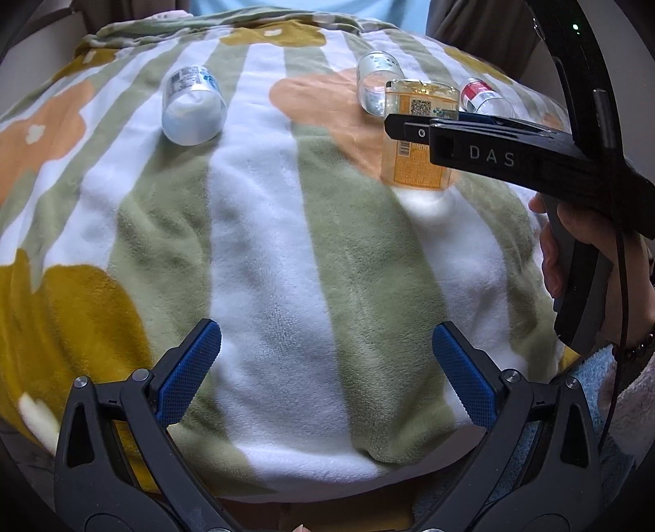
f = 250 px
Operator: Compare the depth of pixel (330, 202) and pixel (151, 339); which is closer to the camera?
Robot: pixel (151, 339)
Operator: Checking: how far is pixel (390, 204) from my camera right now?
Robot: It's roughly 0.178 metres from the lens.
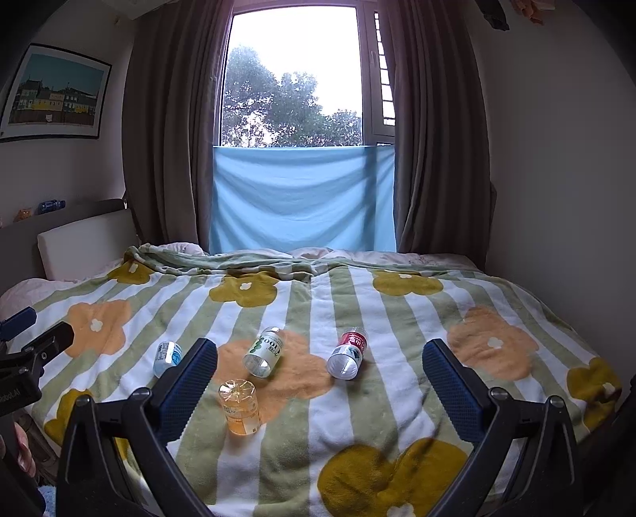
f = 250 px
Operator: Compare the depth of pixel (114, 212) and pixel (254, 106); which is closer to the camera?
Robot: pixel (114, 212)
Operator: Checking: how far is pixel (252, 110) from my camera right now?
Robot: It's roughly 1.161 metres from the lens.
